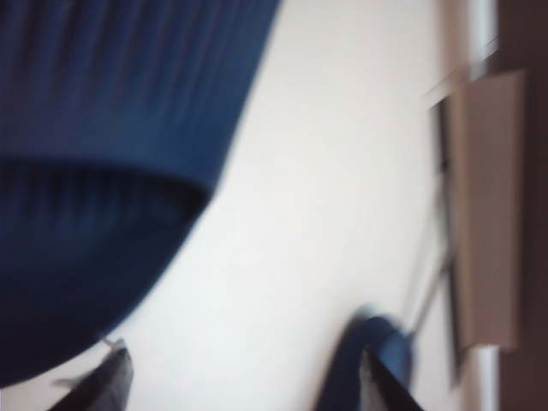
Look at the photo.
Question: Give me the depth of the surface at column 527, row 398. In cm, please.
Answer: It's roughly 59.4 centimetres from the lens.

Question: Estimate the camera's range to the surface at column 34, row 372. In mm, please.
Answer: I'd estimate 119 millimetres.

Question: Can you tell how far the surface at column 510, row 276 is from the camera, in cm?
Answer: Depth: 49.2 centimetres.

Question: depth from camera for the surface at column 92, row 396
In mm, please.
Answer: Depth: 78 millimetres.

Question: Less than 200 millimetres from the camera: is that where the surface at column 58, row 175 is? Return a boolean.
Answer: True

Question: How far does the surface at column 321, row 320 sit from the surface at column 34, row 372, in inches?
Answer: They're about 6.9 inches apart.

